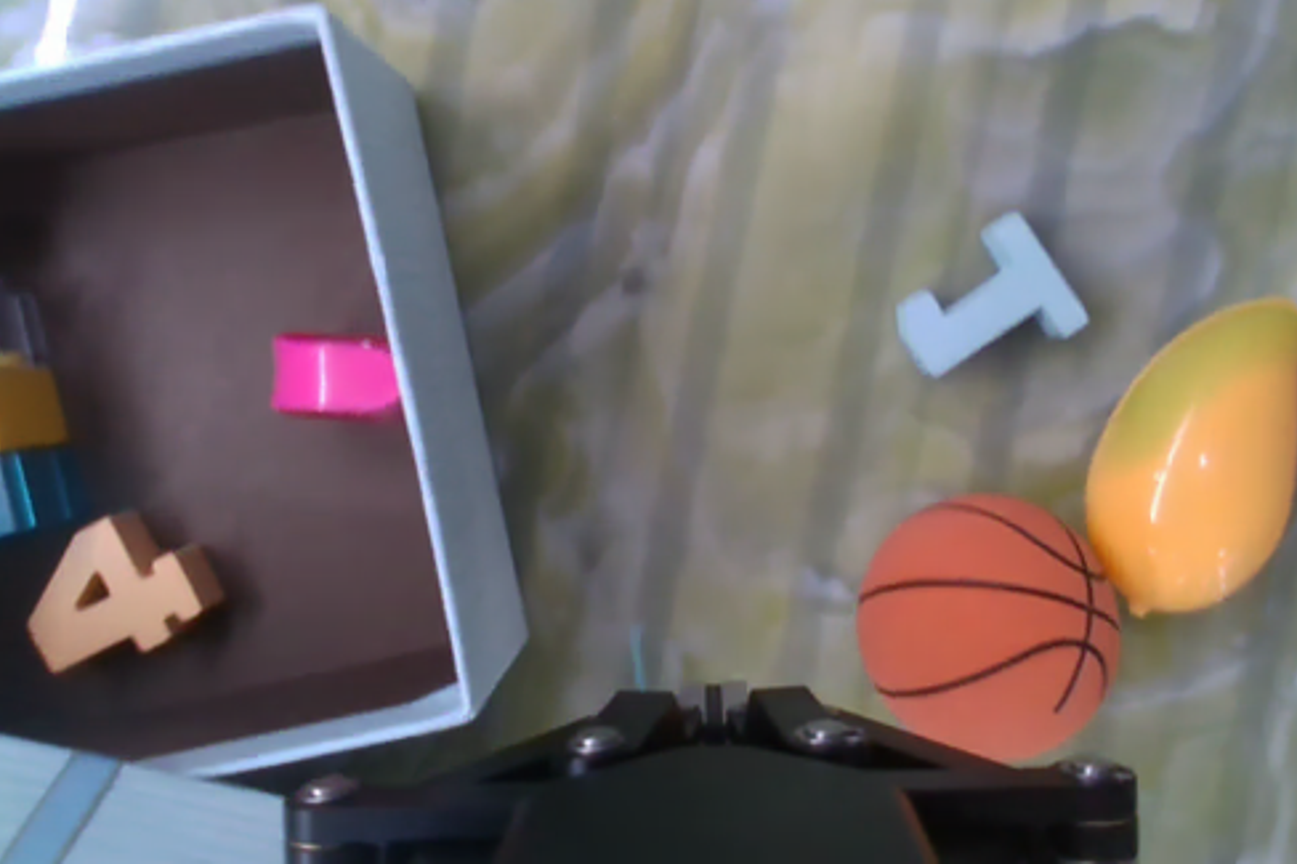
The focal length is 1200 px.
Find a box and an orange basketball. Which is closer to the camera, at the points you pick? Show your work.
Box: at (179, 176), depth: about 30.6 cm
Orange basketball: at (987, 615), depth: about 25.7 cm
Compare the depths: 25.7 < 30.6
Closer to the camera: orange basketball
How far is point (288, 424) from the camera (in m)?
0.309
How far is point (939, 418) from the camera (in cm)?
31.4
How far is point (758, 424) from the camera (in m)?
0.313
